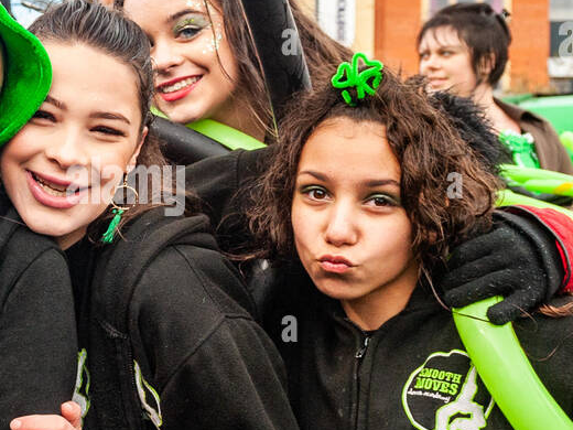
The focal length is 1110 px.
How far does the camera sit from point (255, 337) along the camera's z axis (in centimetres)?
205

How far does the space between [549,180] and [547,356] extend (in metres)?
1.98

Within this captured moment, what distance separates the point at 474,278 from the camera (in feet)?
6.92

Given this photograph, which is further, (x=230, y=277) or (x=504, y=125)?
(x=504, y=125)

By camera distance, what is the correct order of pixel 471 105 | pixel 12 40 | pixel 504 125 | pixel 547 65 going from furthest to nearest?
1. pixel 547 65
2. pixel 504 125
3. pixel 471 105
4. pixel 12 40

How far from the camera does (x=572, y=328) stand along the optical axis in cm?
208

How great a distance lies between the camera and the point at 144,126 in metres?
2.27

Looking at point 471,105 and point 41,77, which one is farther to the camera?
point 471,105

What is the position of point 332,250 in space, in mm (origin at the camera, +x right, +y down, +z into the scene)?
(82, 66, 2076)

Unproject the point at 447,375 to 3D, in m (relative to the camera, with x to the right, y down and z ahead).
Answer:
(0.30, 0.30, 2.12)

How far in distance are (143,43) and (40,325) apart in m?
0.68

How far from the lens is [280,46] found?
2.17 meters

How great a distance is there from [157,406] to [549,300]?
2.43 ft

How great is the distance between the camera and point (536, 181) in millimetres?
3878

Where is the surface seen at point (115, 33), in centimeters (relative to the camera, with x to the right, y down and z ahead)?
(-34, -36, 220)

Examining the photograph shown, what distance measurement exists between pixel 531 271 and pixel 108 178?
0.80 meters

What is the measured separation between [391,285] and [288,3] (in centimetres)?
58

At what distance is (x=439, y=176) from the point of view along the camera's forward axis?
212 centimetres

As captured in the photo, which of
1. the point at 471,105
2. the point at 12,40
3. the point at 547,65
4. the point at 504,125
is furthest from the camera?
the point at 547,65

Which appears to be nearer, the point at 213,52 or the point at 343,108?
the point at 343,108

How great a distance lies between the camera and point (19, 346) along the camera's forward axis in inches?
74.1

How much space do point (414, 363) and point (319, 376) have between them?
192mm

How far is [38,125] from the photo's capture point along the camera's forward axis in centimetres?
208
